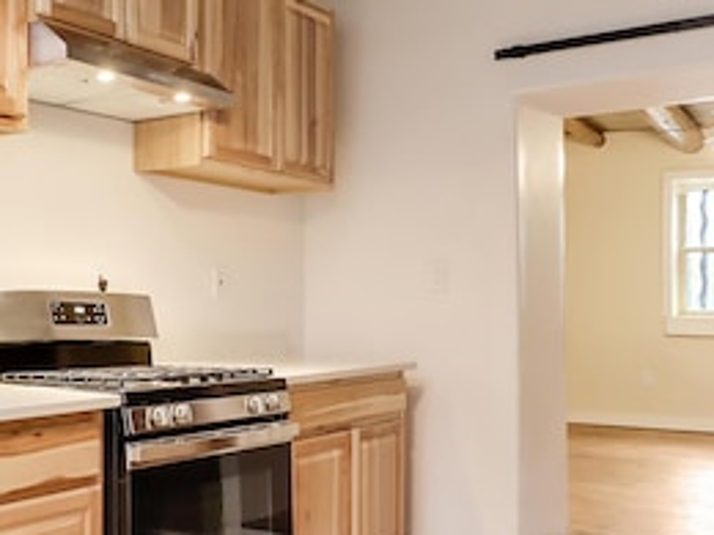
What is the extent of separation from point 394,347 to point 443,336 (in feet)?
0.75

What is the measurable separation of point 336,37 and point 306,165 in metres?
0.73

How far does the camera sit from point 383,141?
408cm

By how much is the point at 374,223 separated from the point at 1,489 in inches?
94.6

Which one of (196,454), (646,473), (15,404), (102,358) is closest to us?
(15,404)

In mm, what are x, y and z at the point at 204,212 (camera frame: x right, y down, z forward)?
(-614, -218, 3690)

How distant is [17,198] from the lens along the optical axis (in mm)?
2847

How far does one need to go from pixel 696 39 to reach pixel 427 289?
1329mm

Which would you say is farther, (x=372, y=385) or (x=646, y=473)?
(x=646, y=473)

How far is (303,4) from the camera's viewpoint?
147 inches

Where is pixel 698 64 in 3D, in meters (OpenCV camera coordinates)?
(1.16, -0.69, 3.48)

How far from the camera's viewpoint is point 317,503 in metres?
3.13

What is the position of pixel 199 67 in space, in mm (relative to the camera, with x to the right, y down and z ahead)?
(-530, -663, 3088)

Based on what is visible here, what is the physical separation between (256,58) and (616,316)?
5.82 metres

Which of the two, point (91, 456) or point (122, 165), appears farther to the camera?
point (122, 165)

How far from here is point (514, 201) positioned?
150 inches

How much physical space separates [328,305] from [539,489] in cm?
120

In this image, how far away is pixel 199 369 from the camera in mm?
2946

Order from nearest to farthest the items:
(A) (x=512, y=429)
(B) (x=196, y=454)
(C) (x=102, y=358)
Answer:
1. (B) (x=196, y=454)
2. (C) (x=102, y=358)
3. (A) (x=512, y=429)

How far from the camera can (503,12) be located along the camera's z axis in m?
3.87

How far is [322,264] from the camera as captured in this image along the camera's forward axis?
424 centimetres

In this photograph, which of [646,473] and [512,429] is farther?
[646,473]

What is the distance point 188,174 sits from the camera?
3.47 meters
